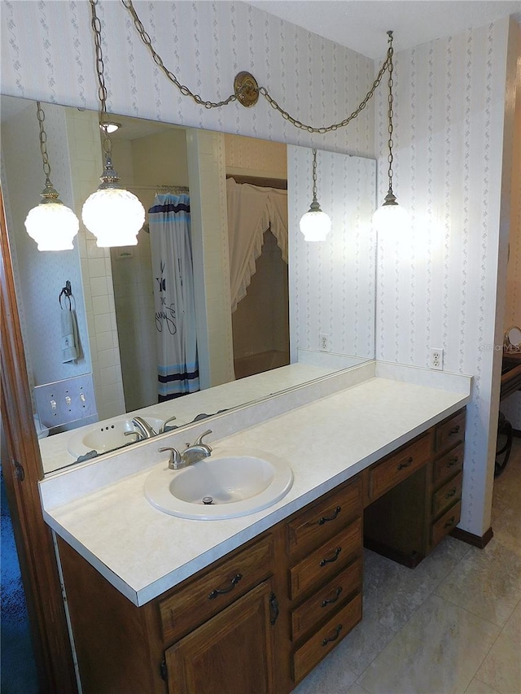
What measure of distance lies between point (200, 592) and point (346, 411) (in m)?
1.17

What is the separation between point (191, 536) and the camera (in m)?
1.29

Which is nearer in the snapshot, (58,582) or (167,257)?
(58,582)

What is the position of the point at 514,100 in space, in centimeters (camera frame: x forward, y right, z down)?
(213, 112, -109)

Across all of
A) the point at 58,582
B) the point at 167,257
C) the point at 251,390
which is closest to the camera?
the point at 58,582

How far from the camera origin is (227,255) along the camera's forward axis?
1965 millimetres

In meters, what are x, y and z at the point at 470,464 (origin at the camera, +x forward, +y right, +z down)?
(2.41, 1.05, 0.59)

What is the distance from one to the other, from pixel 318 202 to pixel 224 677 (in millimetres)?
1942

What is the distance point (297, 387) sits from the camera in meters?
2.26

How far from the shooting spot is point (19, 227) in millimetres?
1354

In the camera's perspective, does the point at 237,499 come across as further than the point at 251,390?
No

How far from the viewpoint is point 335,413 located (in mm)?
2191

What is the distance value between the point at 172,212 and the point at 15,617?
1549 millimetres

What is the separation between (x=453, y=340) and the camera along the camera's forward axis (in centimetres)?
237

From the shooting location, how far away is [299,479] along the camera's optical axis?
1576mm

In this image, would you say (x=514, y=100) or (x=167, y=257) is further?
(x=514, y=100)

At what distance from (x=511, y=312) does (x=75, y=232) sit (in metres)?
3.31

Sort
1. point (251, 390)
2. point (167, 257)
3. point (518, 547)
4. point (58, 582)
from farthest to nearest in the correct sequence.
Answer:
1. point (518, 547)
2. point (251, 390)
3. point (167, 257)
4. point (58, 582)

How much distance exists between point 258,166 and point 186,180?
376 millimetres

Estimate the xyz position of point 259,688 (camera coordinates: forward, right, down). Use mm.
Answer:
(1459, -4, 1030)

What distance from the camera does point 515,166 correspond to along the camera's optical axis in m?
3.43

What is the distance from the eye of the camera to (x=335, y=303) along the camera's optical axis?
2.56 m

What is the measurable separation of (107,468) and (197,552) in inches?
19.5
